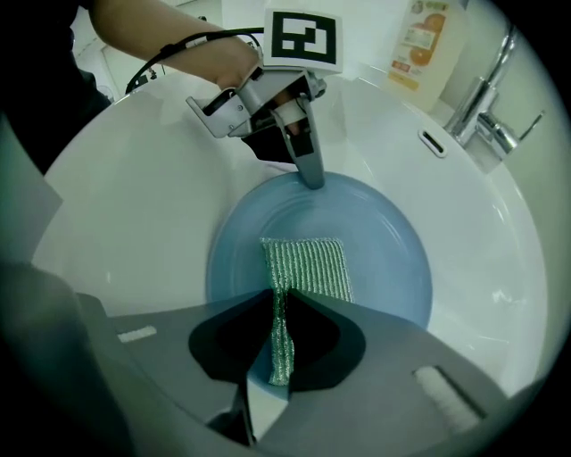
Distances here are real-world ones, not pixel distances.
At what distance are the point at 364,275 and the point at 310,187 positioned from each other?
0.125 metres

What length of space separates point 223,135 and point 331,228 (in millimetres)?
160

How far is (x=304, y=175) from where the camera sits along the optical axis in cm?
14.5

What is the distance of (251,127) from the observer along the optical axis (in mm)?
116

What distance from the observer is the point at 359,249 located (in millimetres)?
155

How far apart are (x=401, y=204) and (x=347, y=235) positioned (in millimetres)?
109

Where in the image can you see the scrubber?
[307,265]

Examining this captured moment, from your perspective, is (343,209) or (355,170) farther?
(355,170)

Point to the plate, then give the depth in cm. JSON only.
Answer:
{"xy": [383, 240], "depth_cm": 15.5}

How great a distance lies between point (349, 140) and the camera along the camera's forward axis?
251mm

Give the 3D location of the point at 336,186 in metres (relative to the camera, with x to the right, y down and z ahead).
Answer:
(0.067, -0.052, 0.166)

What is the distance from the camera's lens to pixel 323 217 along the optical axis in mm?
164

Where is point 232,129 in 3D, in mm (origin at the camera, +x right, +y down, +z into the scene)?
(-52, -95, 112)

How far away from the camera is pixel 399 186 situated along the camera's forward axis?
17.0 cm

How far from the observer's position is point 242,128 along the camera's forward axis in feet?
0.376

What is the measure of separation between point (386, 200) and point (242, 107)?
20.9 cm

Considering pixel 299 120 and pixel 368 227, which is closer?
pixel 299 120

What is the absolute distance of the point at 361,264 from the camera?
148 mm

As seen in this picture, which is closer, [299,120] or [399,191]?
[299,120]
